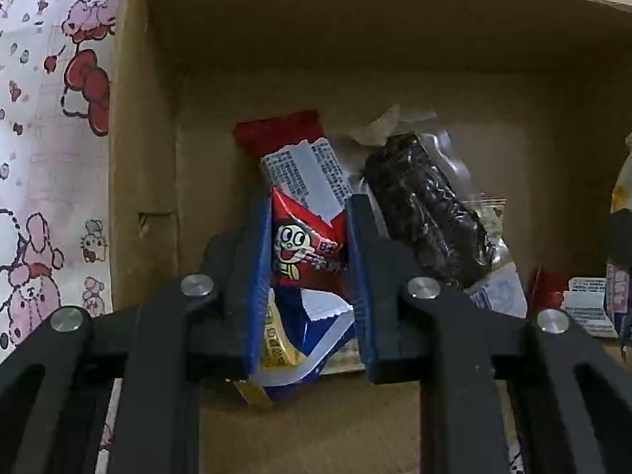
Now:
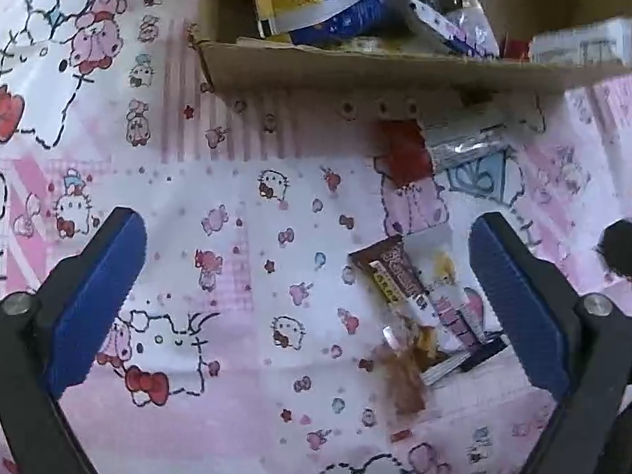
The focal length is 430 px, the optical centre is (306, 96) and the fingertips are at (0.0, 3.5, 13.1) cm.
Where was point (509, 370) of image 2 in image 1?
out of view
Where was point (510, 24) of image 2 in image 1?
[541, 250]
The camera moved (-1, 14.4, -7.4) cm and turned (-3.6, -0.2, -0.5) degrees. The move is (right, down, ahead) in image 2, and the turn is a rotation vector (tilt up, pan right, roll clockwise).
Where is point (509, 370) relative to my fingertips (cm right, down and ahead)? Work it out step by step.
Same point in image 1: out of view, so can't triangulate
Depth ≈ 19.7 cm
Right of the camera ≈ 12.2 cm
Down from the camera ≈ 16.4 cm
Offset = (right, down, depth) − fingertips = (12.2, 16.4, 19.7) − (0.0, 3.5, 13.1) = (12.2, 12.9, 6.6) cm
If I closed now, would that point be between the fingertips? no
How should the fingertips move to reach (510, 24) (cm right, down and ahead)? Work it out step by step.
Same point in image 1: (541, 250)
Lens distortion: too large to triangulate
Depth ≈ 31.2 cm
Right of the camera ≈ 16.3 cm
Down from the camera ≈ -5.7 cm
Offset = (right, down, depth) − fingertips = (16.3, -5.7, 31.2) − (0.0, 3.5, 13.1) = (16.3, -9.2, 18.1) cm
If I closed now, would that point be between the fingertips? no
